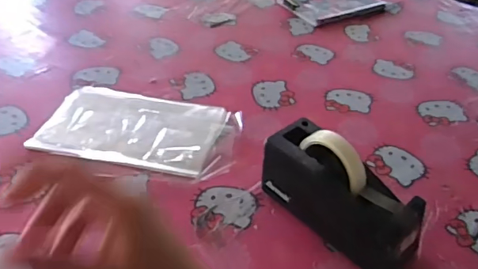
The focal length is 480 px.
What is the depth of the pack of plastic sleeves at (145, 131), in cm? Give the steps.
Edges: (47, 119), (231, 153)
True size ≈ 28.7 cm
Size in pixels = sqrt((231 - 47)^2 + (153 - 119)^2) = 187 px
Depth = focal length * true size / size in pixels = 480 * 28.7 / 187 = 73.7 cm
